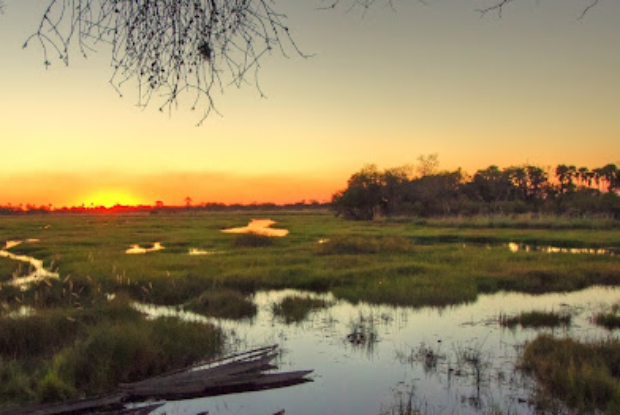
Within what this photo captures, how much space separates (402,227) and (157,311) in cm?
4958

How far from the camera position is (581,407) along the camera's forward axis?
976cm

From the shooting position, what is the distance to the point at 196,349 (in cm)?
1419

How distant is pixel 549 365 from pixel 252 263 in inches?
826

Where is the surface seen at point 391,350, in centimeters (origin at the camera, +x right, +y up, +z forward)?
(214, -379, 1447)

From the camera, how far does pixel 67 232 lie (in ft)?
223

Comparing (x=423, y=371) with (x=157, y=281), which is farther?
(x=157, y=281)

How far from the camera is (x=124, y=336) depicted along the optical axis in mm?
13152

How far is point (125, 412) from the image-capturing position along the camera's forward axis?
9.66 meters

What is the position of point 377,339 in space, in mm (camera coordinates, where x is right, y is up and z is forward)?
(1913, -3796, 15720)

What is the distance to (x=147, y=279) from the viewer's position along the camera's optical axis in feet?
80.1

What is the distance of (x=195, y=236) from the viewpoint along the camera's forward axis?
55831 mm

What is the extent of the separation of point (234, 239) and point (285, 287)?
23532 millimetres

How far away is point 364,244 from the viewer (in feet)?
126

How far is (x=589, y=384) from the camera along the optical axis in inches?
409

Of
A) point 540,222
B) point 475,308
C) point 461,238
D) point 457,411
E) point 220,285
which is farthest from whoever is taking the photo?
point 540,222

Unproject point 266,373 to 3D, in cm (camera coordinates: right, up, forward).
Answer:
(-101, -383, 1261)

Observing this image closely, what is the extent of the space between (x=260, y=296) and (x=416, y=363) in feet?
36.2

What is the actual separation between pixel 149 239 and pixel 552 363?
45.9m

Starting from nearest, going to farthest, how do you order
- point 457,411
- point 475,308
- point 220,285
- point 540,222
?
point 457,411 < point 475,308 < point 220,285 < point 540,222

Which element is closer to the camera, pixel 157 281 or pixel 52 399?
pixel 52 399

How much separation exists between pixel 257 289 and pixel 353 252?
1305cm

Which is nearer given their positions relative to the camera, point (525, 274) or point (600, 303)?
point (600, 303)
